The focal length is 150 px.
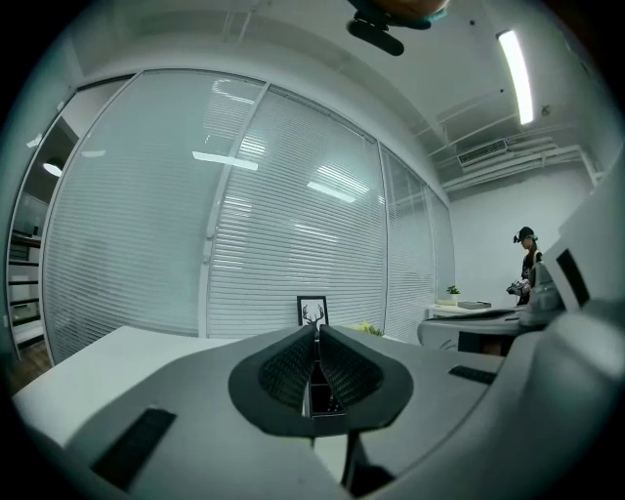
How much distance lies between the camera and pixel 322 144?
0.884m

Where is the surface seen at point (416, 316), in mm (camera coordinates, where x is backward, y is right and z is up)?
(-1214, 1011, -646)

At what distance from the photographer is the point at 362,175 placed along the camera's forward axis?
1027mm

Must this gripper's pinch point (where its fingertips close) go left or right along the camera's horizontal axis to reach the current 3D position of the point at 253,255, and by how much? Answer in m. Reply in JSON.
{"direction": "left", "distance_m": 0.272}

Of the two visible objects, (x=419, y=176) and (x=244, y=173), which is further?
(x=419, y=176)

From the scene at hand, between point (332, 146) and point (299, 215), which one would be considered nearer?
point (299, 215)

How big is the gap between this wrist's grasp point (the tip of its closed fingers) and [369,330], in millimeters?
593

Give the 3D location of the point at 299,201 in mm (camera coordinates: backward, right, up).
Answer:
(-753, -76, 263)

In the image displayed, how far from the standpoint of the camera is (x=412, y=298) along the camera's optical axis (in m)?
1.191

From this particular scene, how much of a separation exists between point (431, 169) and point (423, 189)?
0.965m

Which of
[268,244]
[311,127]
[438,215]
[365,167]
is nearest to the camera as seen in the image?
[268,244]

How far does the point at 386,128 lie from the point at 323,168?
1454 millimetres

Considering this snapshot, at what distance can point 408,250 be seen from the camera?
1218 millimetres

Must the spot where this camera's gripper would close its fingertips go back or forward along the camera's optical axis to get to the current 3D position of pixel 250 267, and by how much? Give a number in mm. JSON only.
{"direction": "forward", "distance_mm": 498}

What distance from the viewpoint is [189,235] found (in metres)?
0.499

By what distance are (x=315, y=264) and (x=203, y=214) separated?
0.573 meters

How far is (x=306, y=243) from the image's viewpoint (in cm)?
74.3

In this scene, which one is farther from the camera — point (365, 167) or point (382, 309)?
point (365, 167)

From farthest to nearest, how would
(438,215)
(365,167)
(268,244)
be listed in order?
(438,215) → (365,167) → (268,244)

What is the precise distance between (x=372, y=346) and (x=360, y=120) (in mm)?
1829

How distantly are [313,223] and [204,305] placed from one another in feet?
2.091

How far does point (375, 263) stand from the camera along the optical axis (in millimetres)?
969

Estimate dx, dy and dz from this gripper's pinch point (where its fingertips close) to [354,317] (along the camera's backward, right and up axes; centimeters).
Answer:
(-72.9, 24.3, -35.2)

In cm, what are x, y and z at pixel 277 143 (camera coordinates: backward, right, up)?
(-73.0, -20.8, 62.9)

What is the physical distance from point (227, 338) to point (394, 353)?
0.688 m

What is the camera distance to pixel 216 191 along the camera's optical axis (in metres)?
0.560

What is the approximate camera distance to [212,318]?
507 millimetres
